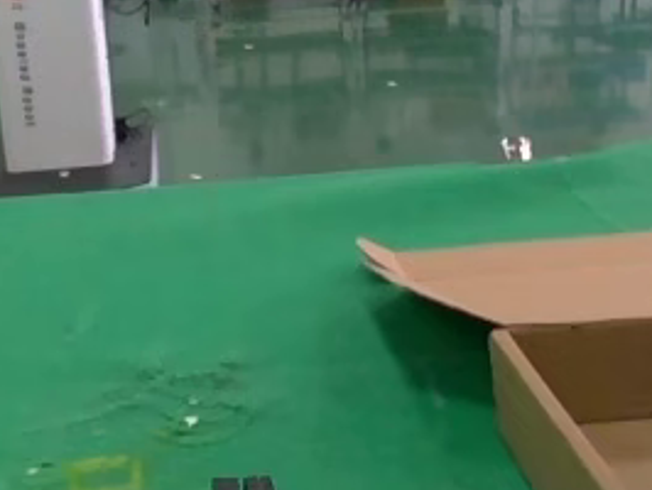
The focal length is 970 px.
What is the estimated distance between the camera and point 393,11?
526.3 cm

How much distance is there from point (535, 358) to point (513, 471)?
0.189 ft

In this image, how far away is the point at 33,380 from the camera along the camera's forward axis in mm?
594

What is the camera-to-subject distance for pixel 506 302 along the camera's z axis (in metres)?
0.63

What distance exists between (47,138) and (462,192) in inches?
86.34

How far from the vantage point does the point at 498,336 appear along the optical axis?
0.52m

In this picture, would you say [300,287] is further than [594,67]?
No

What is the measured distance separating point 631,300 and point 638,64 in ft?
12.37

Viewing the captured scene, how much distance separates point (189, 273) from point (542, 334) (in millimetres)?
299

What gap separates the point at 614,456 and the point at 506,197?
0.39 metres

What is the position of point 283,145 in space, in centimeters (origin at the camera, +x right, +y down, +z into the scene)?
(-15.4, -35.0, 338.2)

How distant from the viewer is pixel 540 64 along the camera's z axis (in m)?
4.21

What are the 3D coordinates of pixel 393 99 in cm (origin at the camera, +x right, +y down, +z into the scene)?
(25.7, -57.6, 382.9)

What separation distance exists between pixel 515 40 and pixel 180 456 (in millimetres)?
4336

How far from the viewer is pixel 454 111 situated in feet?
12.10

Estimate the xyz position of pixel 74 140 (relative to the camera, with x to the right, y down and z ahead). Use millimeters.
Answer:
(-768, -317, 2867)

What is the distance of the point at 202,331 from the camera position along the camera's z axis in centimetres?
65.5

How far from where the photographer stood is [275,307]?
685 mm

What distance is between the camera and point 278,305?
0.69 metres
